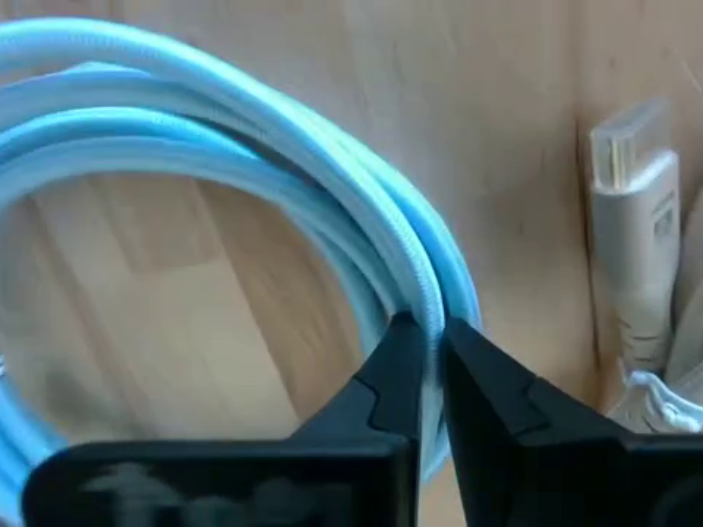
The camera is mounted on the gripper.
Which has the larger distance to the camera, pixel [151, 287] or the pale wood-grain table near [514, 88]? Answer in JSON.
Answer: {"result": "pixel [151, 287]"}
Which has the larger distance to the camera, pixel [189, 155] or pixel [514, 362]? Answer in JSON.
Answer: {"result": "pixel [189, 155]"}
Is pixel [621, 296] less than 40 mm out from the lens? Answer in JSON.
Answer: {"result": false}
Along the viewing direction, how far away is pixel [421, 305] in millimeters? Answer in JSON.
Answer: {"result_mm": 100}
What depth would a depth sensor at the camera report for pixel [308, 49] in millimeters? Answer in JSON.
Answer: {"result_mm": 96}
